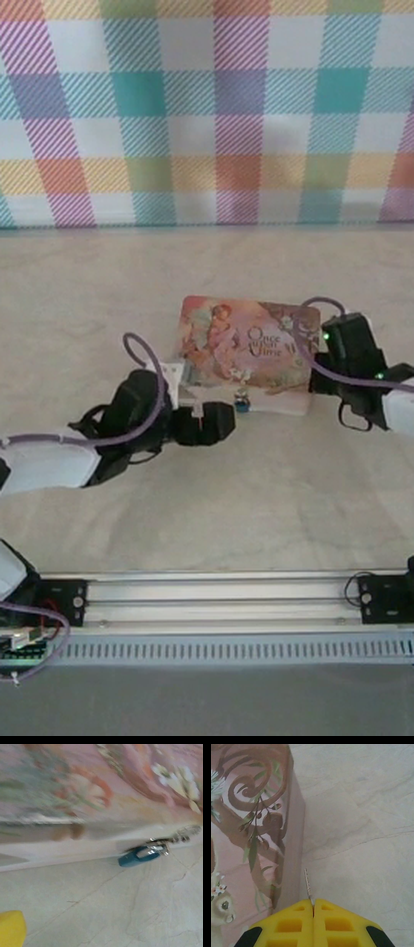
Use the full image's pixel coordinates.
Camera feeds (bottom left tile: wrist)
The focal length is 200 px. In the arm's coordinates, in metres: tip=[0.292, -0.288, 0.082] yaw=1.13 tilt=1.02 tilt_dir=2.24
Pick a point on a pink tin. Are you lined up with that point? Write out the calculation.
Pink tin: pixel (91, 782)
Where the gripper would land if lowered vertically: (73, 925)
Error right in the picture: about -0.033 m, ignoring height (the point only appears right of the landing spot because of the viewpoint)
Error up in the picture: about 0.046 m
Picture right, in the arm's axes = (cos(yaw), sin(yaw)) = (cos(1.13), sin(1.13)) = (0.427, 0.904)
Picture up, in the arm's axes = (-sin(yaw), cos(yaw)) = (-0.904, 0.427)
Move = error right * picture right + error up * picture up = -0.033 * (0.427, 0.904) + 0.046 * (-0.904, 0.427) = (-0.056, -0.010) m
New position = tip + move = (0.292, -0.288) + (-0.056, -0.010) = (0.236, -0.298) m
Length of the move = sqrt((-0.056)^2 + (-0.010)^2) = 0.057 m
Lined up (within 0.02 m)? 0.057 >= 0.02, so no
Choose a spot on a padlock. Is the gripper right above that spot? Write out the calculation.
Padlock: pixel (141, 855)
Where the gripper would land if lowered vertically: (73, 925)
Error right in the picture: about 0.022 m
Error up in the picture: about 0.041 m
Picture right, in the arm's axes = (cos(yaw), sin(yaw)) = (cos(1.13), sin(1.13)) = (0.427, 0.904)
Picture up, in the arm's axes = (-sin(yaw), cos(yaw)) = (-0.904, 0.427)
Move = error right * picture right + error up * picture up = 0.022 * (0.427, 0.904) + 0.041 * (-0.904, 0.427) = (-0.028, 0.037) m
New position = tip + move = (0.292, -0.288) + (-0.028, 0.037) = (0.264, -0.251) m
Length of the move = sqrt((-0.028)^2 + 0.037^2) = 0.046 m
Lined up (within 0.02 m)? 0.046 >= 0.02, so no
